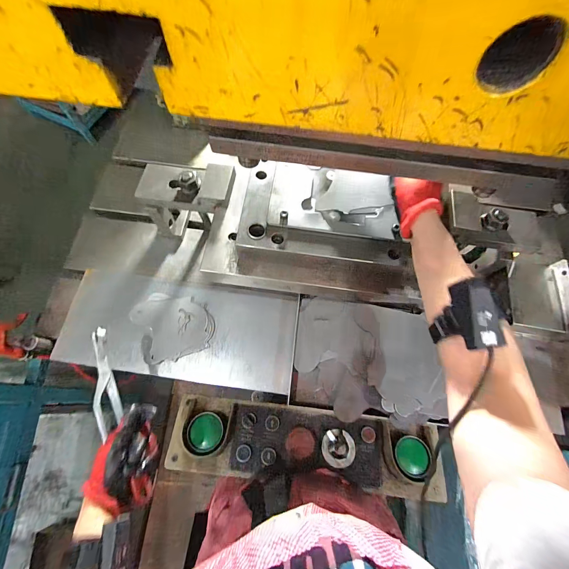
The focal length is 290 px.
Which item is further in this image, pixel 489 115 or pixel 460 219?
pixel 460 219

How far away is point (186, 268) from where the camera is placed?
0.653 meters

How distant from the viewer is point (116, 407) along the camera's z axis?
1.468 feet

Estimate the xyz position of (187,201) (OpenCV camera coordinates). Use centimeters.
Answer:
(-18.5, -15.8, 55.1)

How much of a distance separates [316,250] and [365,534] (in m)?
0.346

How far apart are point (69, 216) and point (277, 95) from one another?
2.411 ft

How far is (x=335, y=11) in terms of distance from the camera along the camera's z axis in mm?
96

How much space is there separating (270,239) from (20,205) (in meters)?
0.513

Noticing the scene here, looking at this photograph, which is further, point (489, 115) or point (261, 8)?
point (489, 115)

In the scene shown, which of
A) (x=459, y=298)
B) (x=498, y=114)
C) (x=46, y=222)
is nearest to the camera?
(x=498, y=114)

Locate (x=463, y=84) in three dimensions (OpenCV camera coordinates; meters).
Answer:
(0.069, -0.077, 0.112)

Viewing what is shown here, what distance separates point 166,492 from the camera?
1176mm

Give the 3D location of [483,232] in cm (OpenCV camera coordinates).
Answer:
(39.7, -10.4, 57.7)

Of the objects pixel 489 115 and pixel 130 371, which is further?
pixel 130 371

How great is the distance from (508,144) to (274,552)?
328 millimetres

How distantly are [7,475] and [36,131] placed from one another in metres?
0.736

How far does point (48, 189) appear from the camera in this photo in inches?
24.22

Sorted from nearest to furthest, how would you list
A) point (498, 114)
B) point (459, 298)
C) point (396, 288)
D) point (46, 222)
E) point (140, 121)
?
point (498, 114) < point (459, 298) < point (396, 288) < point (46, 222) < point (140, 121)

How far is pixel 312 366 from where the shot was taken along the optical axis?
54.0 centimetres

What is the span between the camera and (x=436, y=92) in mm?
116

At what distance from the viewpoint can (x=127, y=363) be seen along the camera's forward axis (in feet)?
1.846

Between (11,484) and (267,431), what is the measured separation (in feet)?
1.952

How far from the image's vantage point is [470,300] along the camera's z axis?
0.918ft
